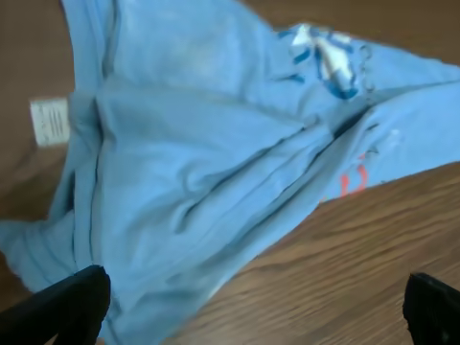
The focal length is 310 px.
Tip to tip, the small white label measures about 2.9cm.
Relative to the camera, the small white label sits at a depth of 19.1cm.
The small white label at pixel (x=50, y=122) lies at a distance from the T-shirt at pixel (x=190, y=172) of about 9.1cm.
